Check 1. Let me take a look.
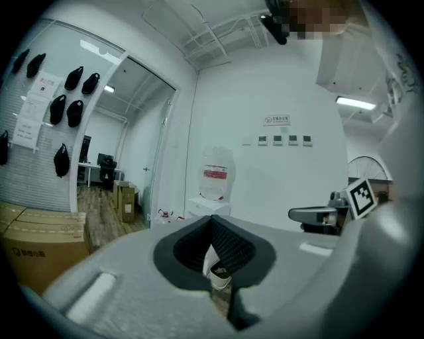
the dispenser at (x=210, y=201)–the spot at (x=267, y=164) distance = 58.9 cm
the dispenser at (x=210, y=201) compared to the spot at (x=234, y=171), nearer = the dispenser at (x=210, y=201)
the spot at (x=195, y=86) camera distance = 153.8 cm
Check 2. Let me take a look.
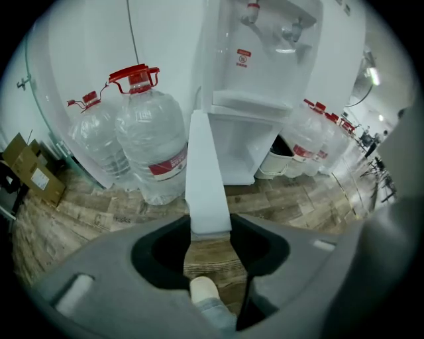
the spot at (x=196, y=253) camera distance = 33.8 cm
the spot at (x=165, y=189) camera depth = 41.9 cm
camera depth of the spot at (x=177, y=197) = 49.1 cm
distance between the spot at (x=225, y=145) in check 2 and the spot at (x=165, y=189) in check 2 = 39.1 cm
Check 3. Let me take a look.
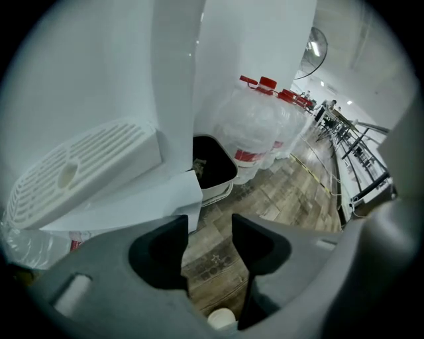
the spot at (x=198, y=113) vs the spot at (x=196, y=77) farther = the spot at (x=198, y=113)
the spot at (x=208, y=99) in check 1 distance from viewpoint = 127.3 cm
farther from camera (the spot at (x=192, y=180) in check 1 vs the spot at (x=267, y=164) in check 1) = the spot at (x=192, y=180) in check 1
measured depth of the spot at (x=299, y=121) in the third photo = 50.9 cm
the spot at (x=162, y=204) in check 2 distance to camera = 45.9 cm
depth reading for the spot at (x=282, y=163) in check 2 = 47.5 cm
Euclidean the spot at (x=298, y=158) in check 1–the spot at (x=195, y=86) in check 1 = 194.6 cm
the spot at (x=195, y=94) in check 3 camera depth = 31.3 cm
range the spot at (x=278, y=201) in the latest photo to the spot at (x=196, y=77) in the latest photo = 74.1 cm
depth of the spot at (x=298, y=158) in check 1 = 68.6 cm
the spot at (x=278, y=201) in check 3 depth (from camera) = 54.1 cm
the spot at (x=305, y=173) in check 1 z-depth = 64.3 cm
